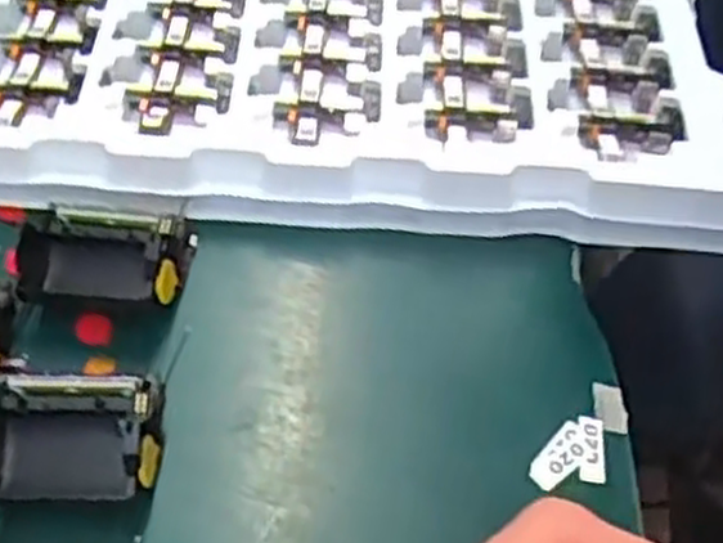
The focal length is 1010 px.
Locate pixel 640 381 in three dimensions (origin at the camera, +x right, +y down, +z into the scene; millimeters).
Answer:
(205, 80, 772)

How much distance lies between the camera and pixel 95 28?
53.3 centimetres

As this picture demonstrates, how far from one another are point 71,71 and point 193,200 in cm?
10.8

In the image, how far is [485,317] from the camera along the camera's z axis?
1.590ft

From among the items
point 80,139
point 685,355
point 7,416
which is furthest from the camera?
point 685,355

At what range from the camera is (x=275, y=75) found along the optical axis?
20.54 inches

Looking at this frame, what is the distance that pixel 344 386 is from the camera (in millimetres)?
455

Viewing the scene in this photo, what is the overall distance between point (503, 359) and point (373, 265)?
0.256 ft

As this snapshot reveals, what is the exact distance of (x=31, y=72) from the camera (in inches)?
20.54

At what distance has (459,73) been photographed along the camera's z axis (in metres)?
0.536

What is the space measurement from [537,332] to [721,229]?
10.2cm

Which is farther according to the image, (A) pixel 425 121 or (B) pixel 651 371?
(B) pixel 651 371

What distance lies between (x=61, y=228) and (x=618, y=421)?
0.269 meters

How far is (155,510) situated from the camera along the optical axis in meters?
0.409

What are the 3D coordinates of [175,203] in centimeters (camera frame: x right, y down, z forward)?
(-9.1, -3.3, 48.5)

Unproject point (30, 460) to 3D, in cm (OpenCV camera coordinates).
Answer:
(-13.5, 7.6, 41.0)

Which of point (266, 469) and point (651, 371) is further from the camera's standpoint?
point (651, 371)

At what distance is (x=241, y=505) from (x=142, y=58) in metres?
0.248

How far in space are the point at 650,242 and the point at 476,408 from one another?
0.125 metres

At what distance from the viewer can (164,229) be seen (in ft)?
1.461

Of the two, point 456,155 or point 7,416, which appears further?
point 456,155

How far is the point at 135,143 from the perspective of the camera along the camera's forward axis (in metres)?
0.479

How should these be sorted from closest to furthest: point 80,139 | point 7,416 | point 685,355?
point 7,416 → point 80,139 → point 685,355
